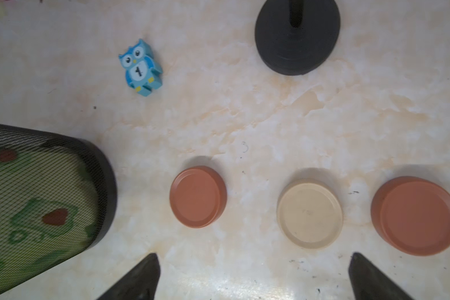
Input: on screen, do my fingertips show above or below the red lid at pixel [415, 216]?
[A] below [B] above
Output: [A] below
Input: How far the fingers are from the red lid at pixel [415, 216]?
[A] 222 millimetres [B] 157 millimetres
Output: [A] 222 millimetres
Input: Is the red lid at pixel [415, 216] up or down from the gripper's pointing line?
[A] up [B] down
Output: [B] down
